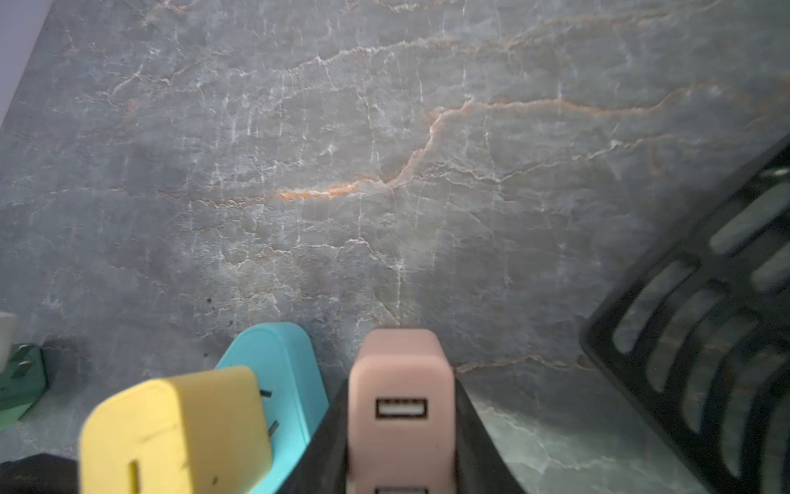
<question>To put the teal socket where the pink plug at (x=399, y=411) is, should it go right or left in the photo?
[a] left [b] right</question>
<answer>b</answer>
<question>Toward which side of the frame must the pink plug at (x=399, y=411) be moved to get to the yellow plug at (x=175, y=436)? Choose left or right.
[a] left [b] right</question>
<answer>a</answer>
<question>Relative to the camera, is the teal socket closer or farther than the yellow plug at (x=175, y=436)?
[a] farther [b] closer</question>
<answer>a</answer>
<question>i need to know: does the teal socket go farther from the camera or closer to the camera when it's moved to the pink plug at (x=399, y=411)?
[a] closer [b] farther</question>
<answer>a</answer>
